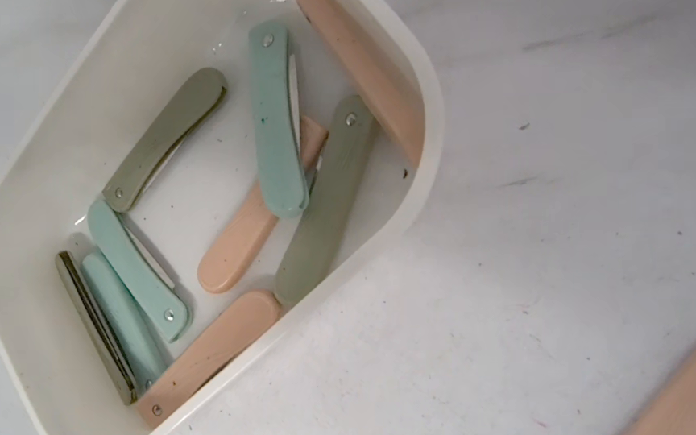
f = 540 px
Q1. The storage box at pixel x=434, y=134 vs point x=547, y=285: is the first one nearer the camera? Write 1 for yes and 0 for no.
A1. 1

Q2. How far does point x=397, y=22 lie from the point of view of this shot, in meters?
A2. 0.208 m

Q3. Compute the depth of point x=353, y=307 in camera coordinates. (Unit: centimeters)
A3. 26.9 cm

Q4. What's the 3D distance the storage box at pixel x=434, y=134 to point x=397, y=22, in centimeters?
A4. 4.0 cm

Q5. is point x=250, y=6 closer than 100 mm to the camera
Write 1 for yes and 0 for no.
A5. 0

